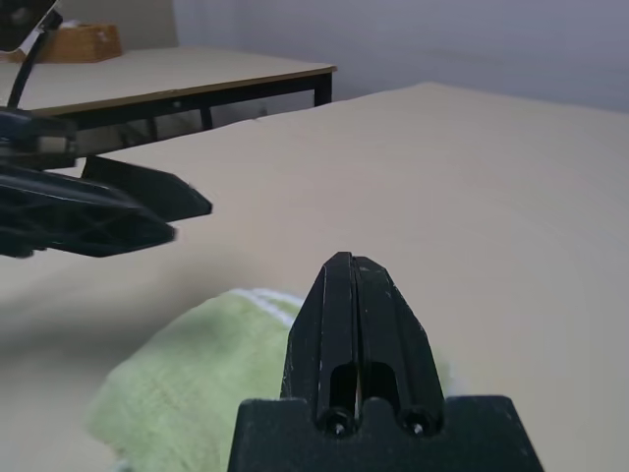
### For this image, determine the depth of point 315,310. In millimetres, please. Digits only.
96

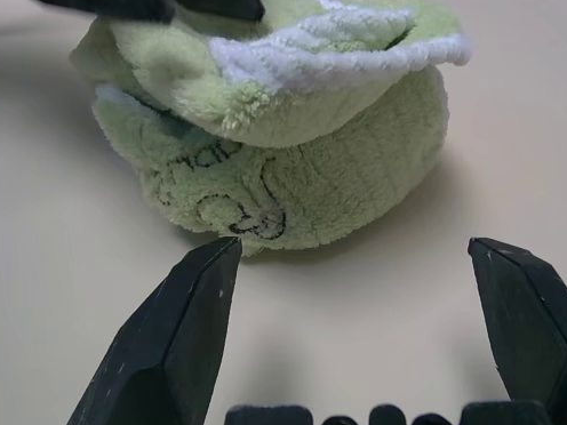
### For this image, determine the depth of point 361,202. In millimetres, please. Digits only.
173

